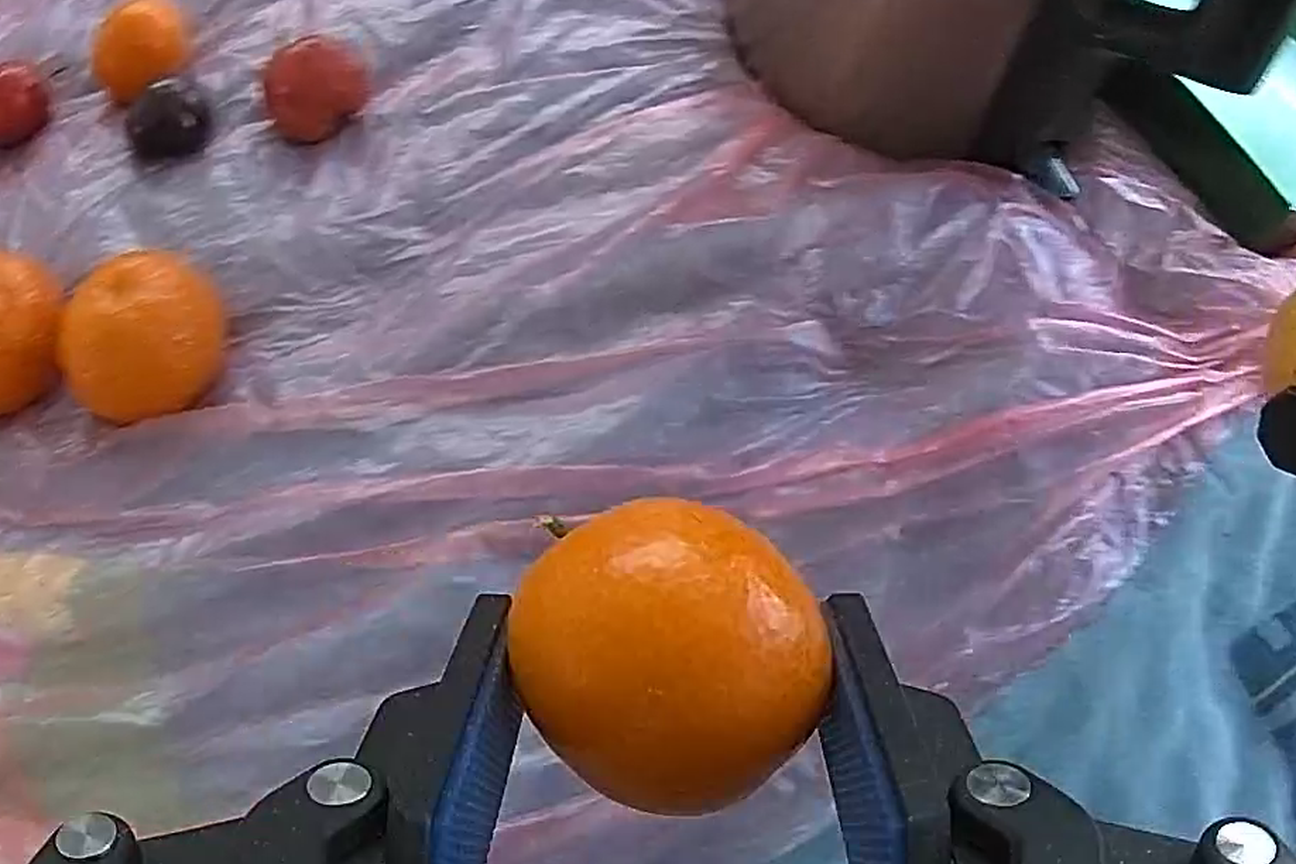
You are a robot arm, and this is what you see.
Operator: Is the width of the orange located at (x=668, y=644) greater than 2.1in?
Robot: no
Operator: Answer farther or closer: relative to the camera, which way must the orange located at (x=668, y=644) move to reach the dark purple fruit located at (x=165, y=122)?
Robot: farther
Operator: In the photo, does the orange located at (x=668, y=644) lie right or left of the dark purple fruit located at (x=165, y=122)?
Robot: right
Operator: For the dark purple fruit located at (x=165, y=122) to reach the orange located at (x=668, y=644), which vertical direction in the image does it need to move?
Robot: down
